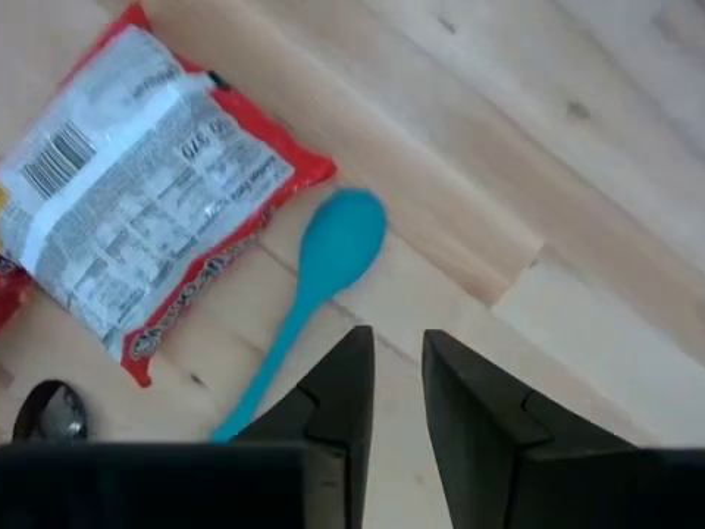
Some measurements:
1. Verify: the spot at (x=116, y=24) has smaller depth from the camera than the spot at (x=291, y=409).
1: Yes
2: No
2
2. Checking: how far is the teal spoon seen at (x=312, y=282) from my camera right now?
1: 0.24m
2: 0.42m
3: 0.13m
1
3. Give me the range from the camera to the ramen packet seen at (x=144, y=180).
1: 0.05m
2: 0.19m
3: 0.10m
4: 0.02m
2
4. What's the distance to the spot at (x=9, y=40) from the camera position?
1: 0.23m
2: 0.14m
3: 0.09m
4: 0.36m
1
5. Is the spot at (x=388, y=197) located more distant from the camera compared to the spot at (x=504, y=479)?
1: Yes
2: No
1
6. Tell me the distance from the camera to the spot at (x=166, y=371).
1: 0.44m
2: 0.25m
2
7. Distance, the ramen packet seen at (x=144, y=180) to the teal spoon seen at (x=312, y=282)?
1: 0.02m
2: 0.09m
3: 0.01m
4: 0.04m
2
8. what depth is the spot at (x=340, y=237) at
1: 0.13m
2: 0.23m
2
